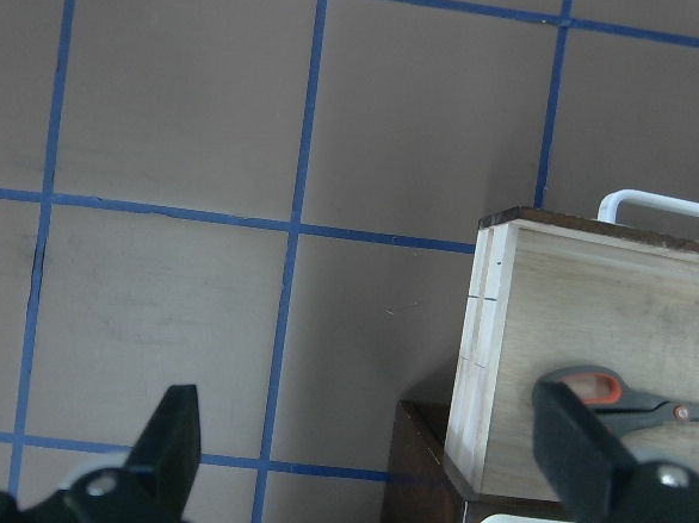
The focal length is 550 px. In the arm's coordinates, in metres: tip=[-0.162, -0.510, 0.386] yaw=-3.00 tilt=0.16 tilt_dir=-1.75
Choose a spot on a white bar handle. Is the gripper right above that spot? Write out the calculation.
White bar handle: at (642, 198)
Where the gripper would land: (314, 314)
Error right in the image ~ 0.253 m
Error up in the image ~ 0.098 m
Image right, in the arm's axes = (cos(yaw), sin(yaw)) = (cos(-3.00), sin(-3.00)) = (-0.990, -0.141)
Image up, in the arm's axes = (-sin(yaw), cos(yaw)) = (0.141, -0.990)
Move = error right * image right + error up * image up = 0.253 * (-0.990, -0.141) + 0.098 * (0.141, -0.990) = (-0.237, -0.133) m
New position = tip + move = (-0.162, -0.510) + (-0.237, -0.133) = (-0.399, -0.643) m
Distance to move = sqrt((-0.237)**2 + (-0.133)**2) = 0.272 m
Lined up (within 0.02 m)? 0.272 >= 0.02, so no
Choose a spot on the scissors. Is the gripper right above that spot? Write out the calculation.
Scissors: at (625, 410)
Where the gripper would land: (314, 314)
Error right in the image ~ 0.240 m
Error up in the image ~ -0.069 m
Image right, in the arm's axes = (cos(yaw), sin(yaw)) = (cos(-3.00), sin(-3.00)) = (-0.990, -0.141)
Image up, in the arm's axes = (-sin(yaw), cos(yaw)) = (0.141, -0.990)
Move = error right * image right + error up * image up = 0.240 * (-0.990, -0.141) + (-0.069) * (0.141, -0.990) = (-0.247, 0.034) m
New position = tip + move = (-0.162, -0.510) + (-0.247, 0.034) = (-0.409, -0.476) m
Distance to move = sqrt((-0.247)**2 + 0.034**2) = 0.249 m
Lined up (within 0.02 m)? 0.249 >= 0.02, so no
